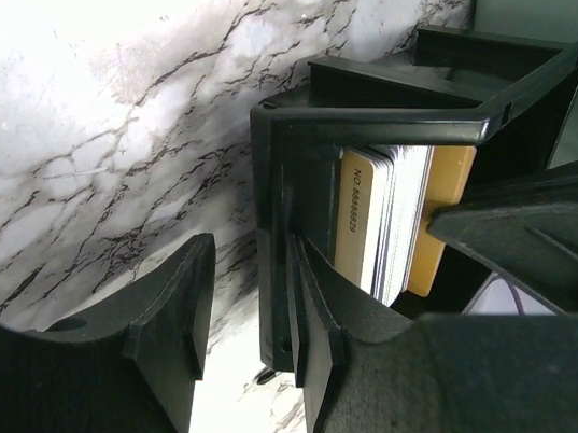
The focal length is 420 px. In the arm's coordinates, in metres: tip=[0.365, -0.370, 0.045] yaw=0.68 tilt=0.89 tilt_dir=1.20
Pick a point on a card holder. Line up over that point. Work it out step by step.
Card holder: at (494, 94)
Spot straight below the gripper: (204, 220)
Error right in the picture ≈ 0.061 m
Error up in the picture ≈ 0.051 m
Picture right, in the arm's axes = (cos(yaw), sin(yaw)) = (cos(0.68), sin(0.68)) = (0.778, 0.629)
Picture up, in the arm's axes = (-sin(yaw), cos(yaw)) = (-0.629, 0.778)
Move = error right * picture right + error up * picture up = 0.061 * (0.778, 0.629) + 0.051 * (-0.629, 0.778) = (0.015, 0.078) m
Target = tip + move = (0.365, -0.370) + (0.015, 0.078) = (0.380, -0.292) m
Distance to move = sqrt(0.015^2 + 0.078^2) = 0.079 m
Already lined up (within 0.02 m)? 0.079 >= 0.02, so no
